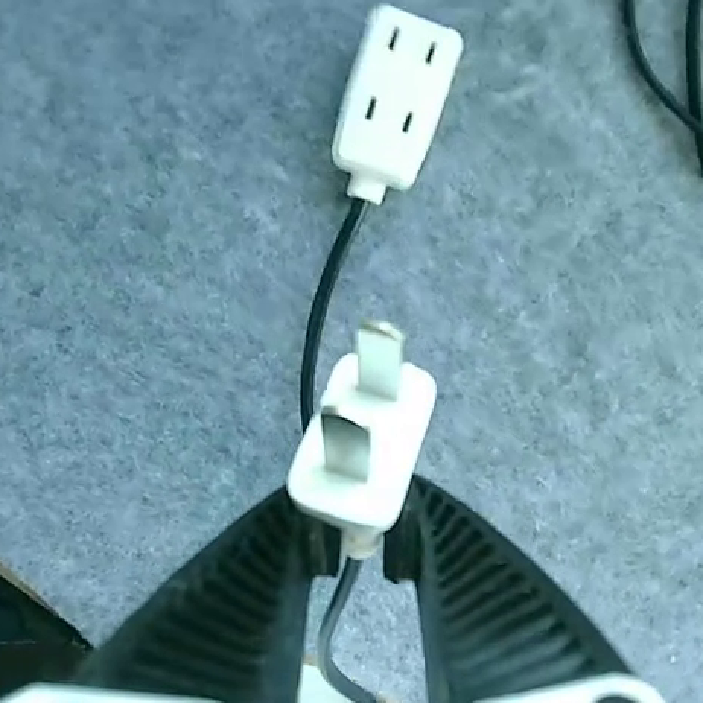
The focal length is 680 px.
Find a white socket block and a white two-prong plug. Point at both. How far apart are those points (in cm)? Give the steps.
White socket block: pixel (397, 95), depth ≈ 20.5 cm
White two-prong plug: pixel (364, 434), depth ≈ 10.5 cm
Gap across the image ≈ 9.1 cm
Depth gap = 20.5 - 10.5 = 10.0 cm
Total distance = √(gap across the image² + depth gap²) = √(9.1² + 10.0²) = 13.5 cm
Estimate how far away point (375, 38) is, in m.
0.202
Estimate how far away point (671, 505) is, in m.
0.259
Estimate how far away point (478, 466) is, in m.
0.250
